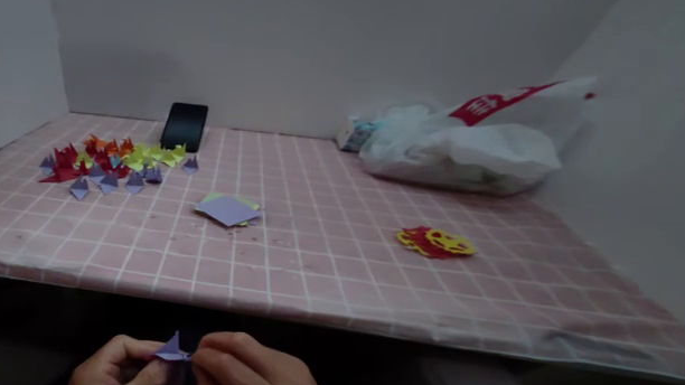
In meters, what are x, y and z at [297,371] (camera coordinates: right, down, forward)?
(-0.019, 0.149, 0.220)

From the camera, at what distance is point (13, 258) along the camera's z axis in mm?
262

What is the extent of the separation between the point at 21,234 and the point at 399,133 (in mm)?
693

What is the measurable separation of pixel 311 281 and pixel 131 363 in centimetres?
23.2

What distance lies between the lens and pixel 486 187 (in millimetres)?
802

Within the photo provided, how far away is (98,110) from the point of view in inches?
29.82

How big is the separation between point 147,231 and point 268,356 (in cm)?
26.5

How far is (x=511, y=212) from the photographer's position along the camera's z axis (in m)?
0.750

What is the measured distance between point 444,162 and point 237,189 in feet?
1.133

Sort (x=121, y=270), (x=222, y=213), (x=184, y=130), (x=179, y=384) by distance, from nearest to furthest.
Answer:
1. (x=179, y=384)
2. (x=121, y=270)
3. (x=222, y=213)
4. (x=184, y=130)

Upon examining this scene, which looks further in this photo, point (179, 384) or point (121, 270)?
point (121, 270)

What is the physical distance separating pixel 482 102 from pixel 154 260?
0.653 meters

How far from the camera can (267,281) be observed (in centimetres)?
38.3

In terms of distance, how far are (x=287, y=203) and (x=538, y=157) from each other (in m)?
0.367

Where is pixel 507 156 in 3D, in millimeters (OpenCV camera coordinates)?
(211, -60, 713)

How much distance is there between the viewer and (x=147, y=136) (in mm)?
647

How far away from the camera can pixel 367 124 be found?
842mm

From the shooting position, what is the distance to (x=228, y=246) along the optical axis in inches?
16.33

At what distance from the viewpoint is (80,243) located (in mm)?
322

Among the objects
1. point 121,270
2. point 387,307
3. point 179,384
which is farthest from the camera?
point 387,307

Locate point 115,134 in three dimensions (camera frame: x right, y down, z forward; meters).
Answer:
(-0.423, -0.176, 0.641)

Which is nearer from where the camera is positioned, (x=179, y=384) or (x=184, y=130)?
(x=179, y=384)
